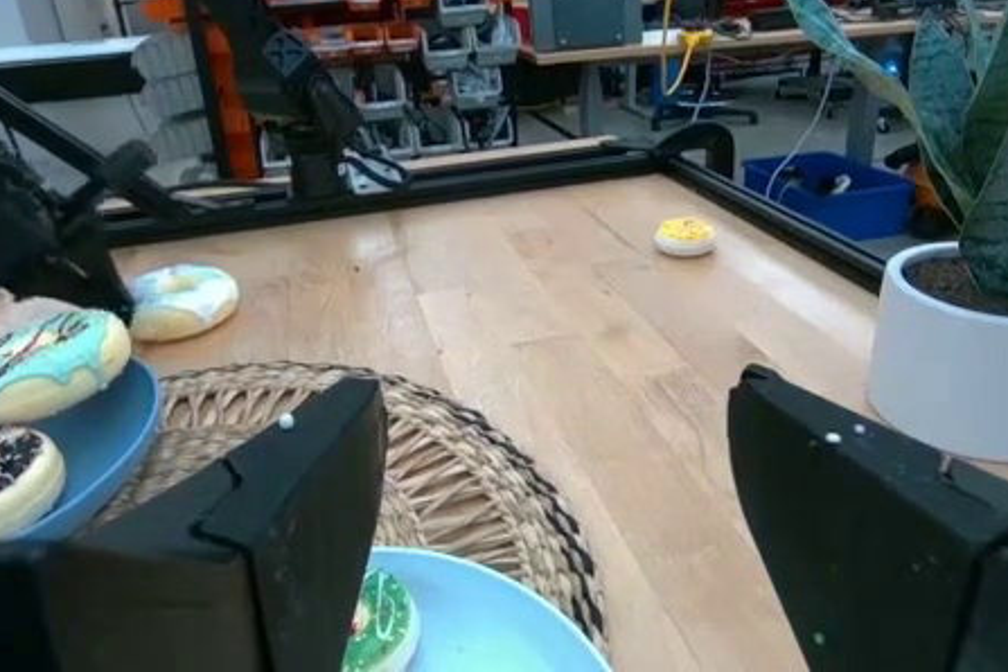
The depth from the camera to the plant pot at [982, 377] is 32.8 centimeters.
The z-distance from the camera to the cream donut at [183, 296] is 51.8 centimeters.
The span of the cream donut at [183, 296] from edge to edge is 6.7 centimeters.
